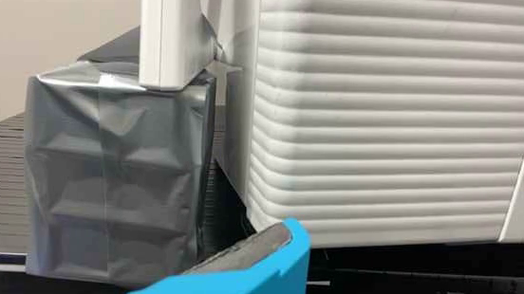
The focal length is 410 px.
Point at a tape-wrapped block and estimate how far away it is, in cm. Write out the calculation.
Location: (118, 176)
Edge pixels: (106, 282), (124, 62)
Span in the image = √((124 - 106)² + (282 - 62)²) = 221 px
True span ≈ 12.0 cm
Depth = focal length · true span / span in the image = 410 · 12.0 / 221 = 22.3 cm
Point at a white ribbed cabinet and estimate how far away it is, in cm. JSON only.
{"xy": [398, 92], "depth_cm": 18.0}
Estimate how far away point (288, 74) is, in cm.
17.4
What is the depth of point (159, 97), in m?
0.192
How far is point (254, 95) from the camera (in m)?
0.205
